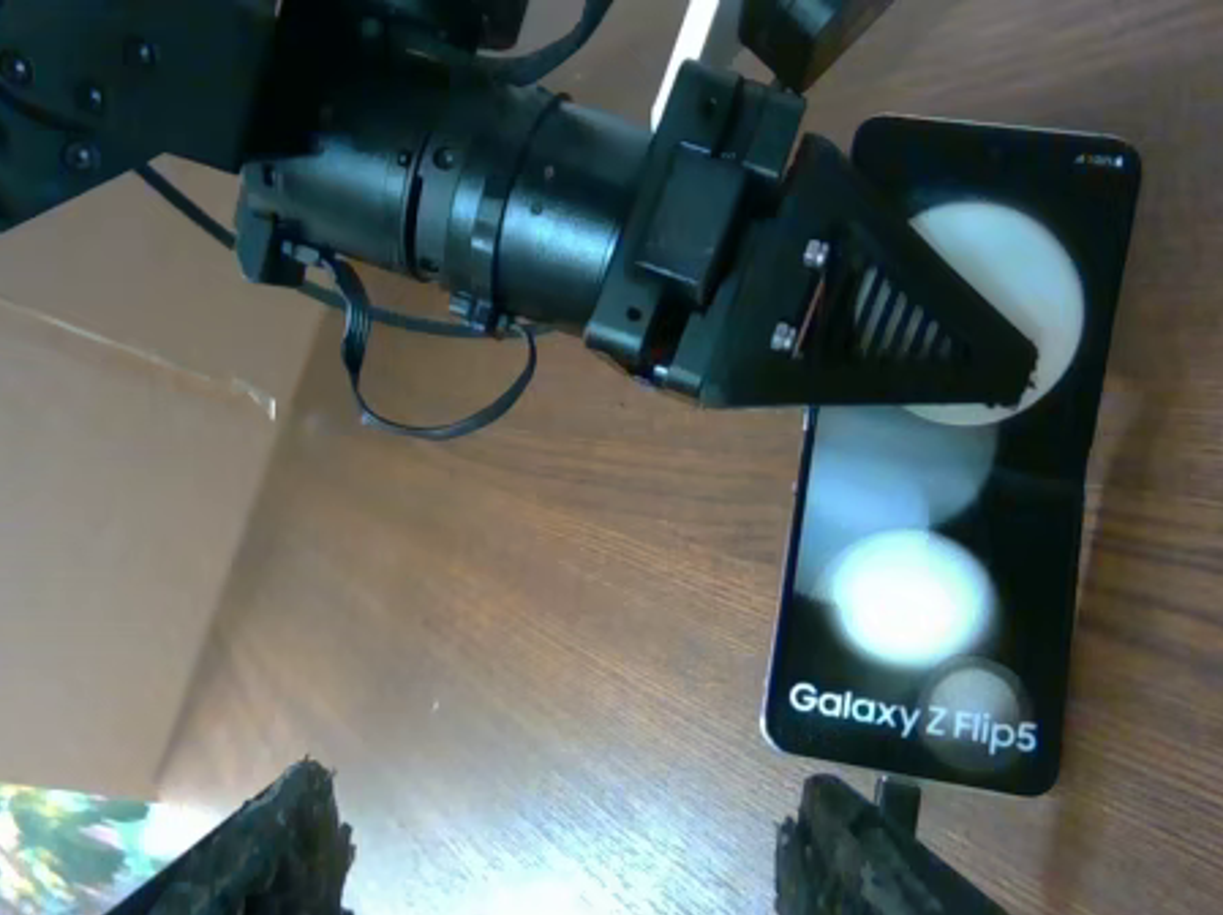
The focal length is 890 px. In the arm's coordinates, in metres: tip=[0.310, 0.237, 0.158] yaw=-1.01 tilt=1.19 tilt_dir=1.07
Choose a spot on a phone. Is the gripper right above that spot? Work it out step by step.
Phone: pixel (927, 597)
Spot straight below the gripper: (1192, 901)
Error right in the picture ~ -0.024 m
Error up in the picture ~ 0.067 m
Picture right, in the arm's axes = (cos(yaw), sin(yaw)) = (cos(-1.01), sin(-1.01)) = (0.532, -0.847)
Picture up, in the arm's axes = (-sin(yaw), cos(yaw)) = (0.847, 0.532)
Move = error right * picture right + error up * picture up = -0.024 * (0.532, -0.847) + 0.067 * (0.847, 0.532) = (0.044, 0.056) m
Goal = tip + move = (0.310, 0.237) + (0.044, 0.056) = (0.354, 0.293) m
Distance to move = sqrt(0.044**2 + 0.056**2) = 0.071 m
Lined up (within 0.02 m)? 0.071 >= 0.02, so no
